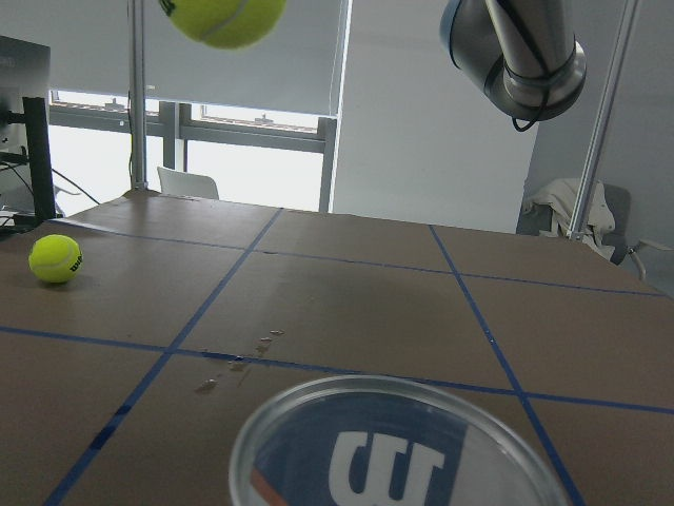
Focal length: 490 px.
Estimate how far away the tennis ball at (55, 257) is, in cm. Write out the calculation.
Actual span ≈ 6.5 cm
Opposite edges: (52, 281), (58, 235)
Span in the image = sqrt((58 - 52)^2 + (281 - 235)^2) = 46 px
Distance = focal length * actual span / span in the image = 490 * 6.5 / 46 = 69.2 cm
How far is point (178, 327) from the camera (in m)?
0.614
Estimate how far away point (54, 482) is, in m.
0.362
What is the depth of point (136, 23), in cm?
119.3
